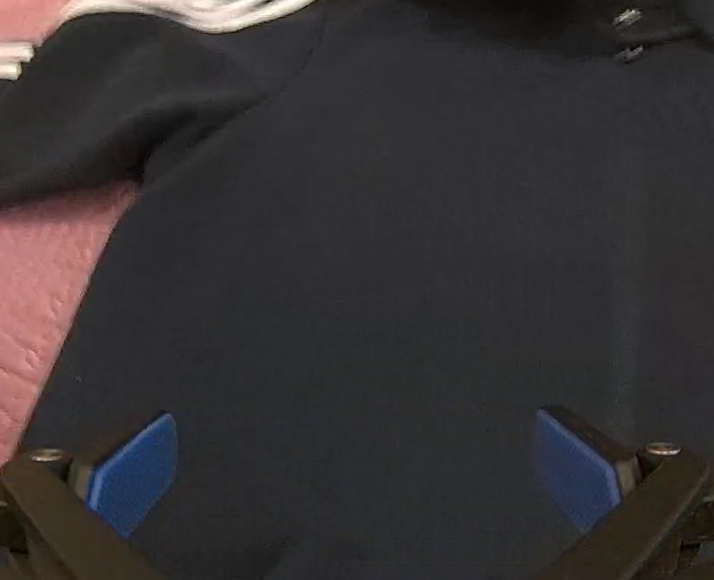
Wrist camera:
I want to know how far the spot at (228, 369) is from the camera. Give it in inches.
11.1 in.
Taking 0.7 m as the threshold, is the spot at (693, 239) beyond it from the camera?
Nope.
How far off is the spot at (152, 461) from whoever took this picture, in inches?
4.4 in.
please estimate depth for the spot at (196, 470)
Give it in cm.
25.8 cm.
